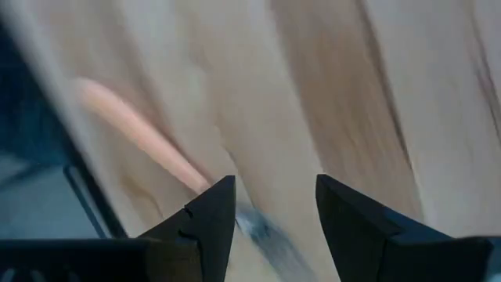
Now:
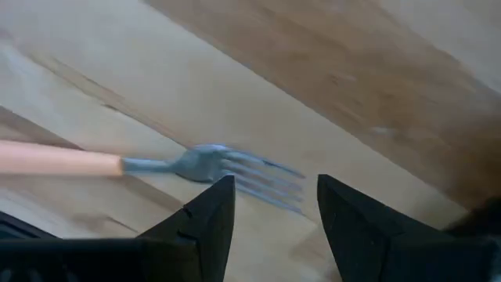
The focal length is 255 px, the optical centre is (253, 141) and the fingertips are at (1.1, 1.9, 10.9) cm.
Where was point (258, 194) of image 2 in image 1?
[272, 262]
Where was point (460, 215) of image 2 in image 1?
out of view
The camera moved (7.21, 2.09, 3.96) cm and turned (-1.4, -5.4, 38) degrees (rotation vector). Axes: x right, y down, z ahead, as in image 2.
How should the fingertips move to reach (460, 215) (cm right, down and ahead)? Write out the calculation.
Same point in image 1: out of view, so can't triangulate
Estimated depth ≈ 12.8 cm
Right of the camera = (x - centre x) × depth / focal length = (460 - 253) × 12.8 / 255 = 10.4 cm
Down from the camera = (y - centre y) × depth / focal length = (215 - 141) × 12.8 / 255 = 3.7 cm
Offset = (right, down, depth) - fingertips = (10.4, 3.7, 12.8) - (1.1, 1.9, 10.9) = (9.3, 1.8, 1.9) cm
Between the fingers? no
